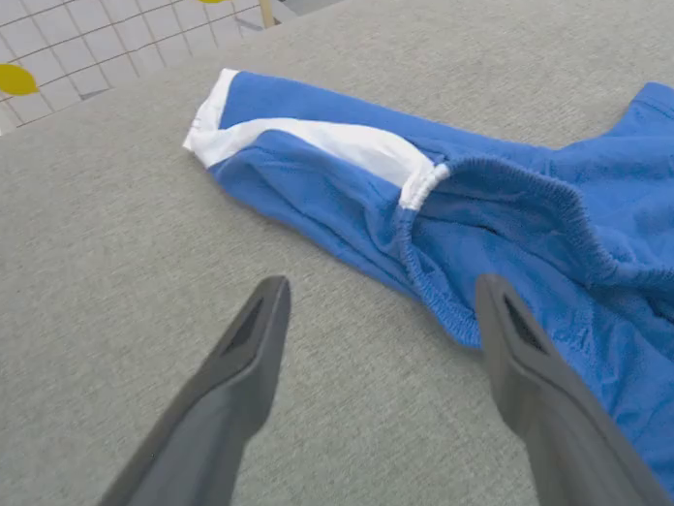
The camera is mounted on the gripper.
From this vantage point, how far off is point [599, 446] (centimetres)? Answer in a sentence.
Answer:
Seen from the camera, point [599, 446] lies at a depth of 6.5 centimeters.
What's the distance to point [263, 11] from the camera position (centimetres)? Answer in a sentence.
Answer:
Along the camera's viewing axis, point [263, 11] is 85.3 centimeters out.
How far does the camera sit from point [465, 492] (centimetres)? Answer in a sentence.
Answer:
The z-distance from the camera to point [465, 492] is 17.5 centimeters.
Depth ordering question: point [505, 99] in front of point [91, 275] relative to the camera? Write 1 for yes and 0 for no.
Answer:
0
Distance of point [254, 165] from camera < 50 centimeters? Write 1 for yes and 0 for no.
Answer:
1
